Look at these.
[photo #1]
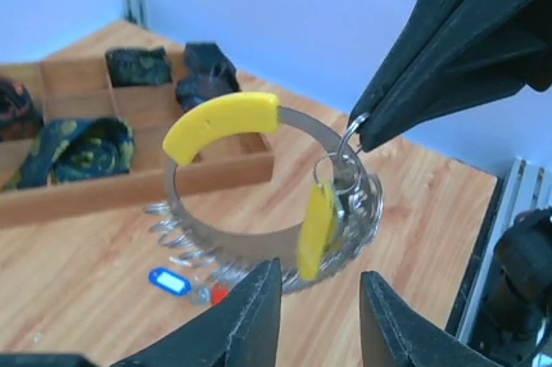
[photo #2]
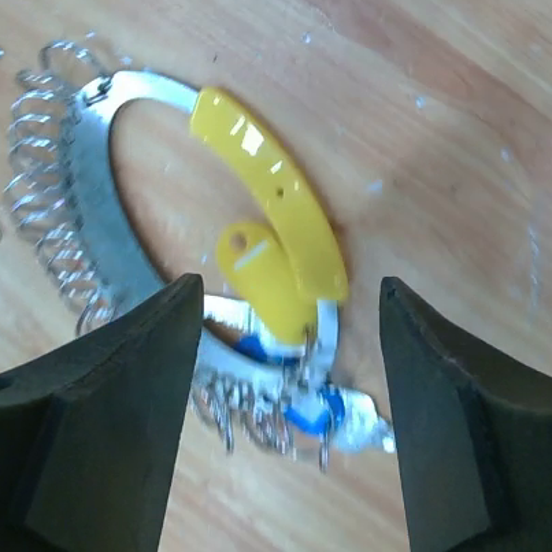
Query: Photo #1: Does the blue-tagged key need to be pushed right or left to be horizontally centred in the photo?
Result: right
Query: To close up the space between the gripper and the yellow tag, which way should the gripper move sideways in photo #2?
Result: left
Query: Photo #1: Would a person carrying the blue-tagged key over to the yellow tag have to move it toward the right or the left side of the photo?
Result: right
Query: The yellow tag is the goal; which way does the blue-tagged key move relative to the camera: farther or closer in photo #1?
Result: closer
